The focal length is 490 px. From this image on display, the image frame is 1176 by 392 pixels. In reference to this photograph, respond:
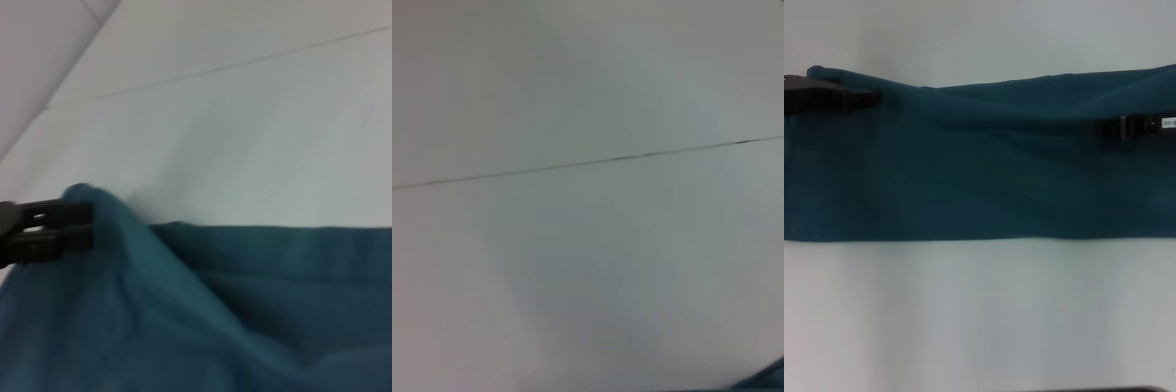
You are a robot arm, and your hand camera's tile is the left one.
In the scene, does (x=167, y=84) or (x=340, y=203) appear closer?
(x=340, y=203)

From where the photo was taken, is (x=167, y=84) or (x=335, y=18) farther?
(x=167, y=84)

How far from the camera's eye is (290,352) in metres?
0.26

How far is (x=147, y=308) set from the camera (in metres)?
0.34

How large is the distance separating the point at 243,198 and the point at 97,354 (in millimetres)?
150

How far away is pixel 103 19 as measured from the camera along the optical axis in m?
0.92

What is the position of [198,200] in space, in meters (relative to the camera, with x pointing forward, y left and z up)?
(0.394, -0.002, -0.004)

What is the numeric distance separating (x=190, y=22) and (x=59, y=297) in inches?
16.01

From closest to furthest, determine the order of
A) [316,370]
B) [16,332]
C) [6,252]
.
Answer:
1. [316,370]
2. [6,252]
3. [16,332]

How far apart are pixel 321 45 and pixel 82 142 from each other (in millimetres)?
332

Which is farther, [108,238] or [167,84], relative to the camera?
[167,84]

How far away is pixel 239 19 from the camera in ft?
1.84

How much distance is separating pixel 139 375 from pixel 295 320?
108mm

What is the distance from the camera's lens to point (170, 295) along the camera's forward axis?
12.77 inches

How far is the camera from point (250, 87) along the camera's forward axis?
454 millimetres

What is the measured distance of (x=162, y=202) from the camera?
42.6 cm

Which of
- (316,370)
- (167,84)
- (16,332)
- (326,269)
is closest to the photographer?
(316,370)

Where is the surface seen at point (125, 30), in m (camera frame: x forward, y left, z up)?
(0.815, 0.115, 0.269)

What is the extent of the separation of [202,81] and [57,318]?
28.0 centimetres

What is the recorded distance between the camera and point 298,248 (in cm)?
29.6

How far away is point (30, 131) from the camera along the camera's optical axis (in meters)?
0.81

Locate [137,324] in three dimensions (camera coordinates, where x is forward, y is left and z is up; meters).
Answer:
(0.337, 0.039, -0.087)

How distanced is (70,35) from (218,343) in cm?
73.9
